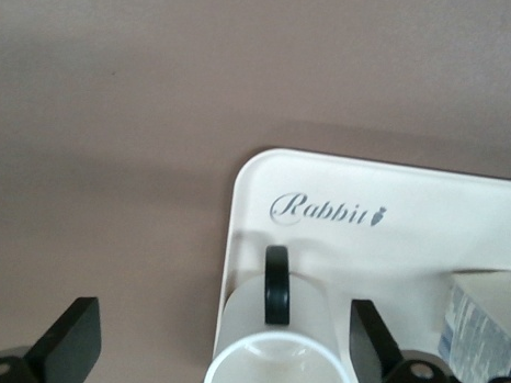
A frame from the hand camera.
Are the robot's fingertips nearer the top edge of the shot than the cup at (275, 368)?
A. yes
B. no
A. yes
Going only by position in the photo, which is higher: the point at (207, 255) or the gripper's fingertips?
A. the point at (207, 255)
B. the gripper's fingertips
A. the point at (207, 255)
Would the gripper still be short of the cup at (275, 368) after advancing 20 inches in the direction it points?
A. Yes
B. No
B. No
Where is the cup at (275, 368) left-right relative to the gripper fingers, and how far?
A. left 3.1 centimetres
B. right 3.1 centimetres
B. right 3.1 centimetres
